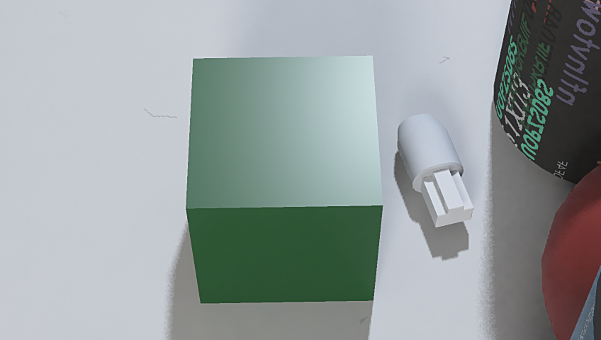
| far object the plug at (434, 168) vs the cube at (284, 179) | The plug. |
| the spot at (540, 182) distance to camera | 37 cm. |
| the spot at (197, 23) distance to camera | 41 cm. |
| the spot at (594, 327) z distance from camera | 17 cm. |
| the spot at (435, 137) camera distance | 36 cm. |
